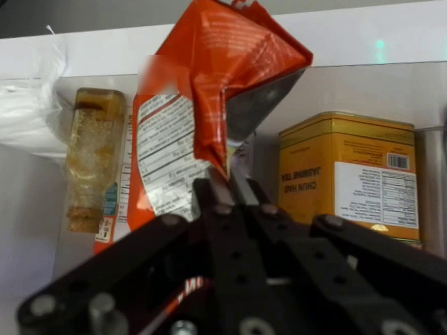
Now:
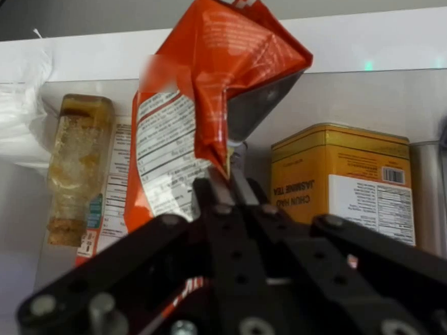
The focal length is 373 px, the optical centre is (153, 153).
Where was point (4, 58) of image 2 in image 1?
[19, 54]
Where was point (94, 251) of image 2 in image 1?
[111, 238]
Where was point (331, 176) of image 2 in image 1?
[336, 163]
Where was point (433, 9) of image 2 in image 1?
[437, 2]
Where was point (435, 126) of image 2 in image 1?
[440, 112]
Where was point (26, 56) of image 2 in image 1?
[41, 52]
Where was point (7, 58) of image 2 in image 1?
[23, 55]
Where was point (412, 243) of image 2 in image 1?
[415, 228]
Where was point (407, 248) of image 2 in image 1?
on the gripper
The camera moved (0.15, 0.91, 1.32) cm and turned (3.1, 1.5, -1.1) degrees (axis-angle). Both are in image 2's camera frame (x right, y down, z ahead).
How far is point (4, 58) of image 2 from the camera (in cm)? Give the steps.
Same point in image 1: (19, 54)
Lens distortion: small
With the camera's turn undone = (19, 54) rotated by (-3.1, -1.5, 1.1) degrees = (11, 72)
Parallax in y = 72 - 58 = 14 px
Pixels from centre = 72 - 153 = -81 px
Depth = (focal length * move down - pixels from centre * move ahead) / parallax = (373 * 0.91 - (-81) * 1.32) / 14 = (339.43 - (-106.92)) / 14 = 446.35 / 14 = 31.9 cm
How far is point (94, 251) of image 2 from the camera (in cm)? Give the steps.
Same point in image 1: (111, 238)
Lens distortion: small
With the camera's turn undone = (111, 238) rotated by (-3.1, -1.5, 1.1) degrees = (99, 259)
Parallax in y = 259 - 251 = 8 px, too small to triangulate
Estimated depth: about 30.5 cm
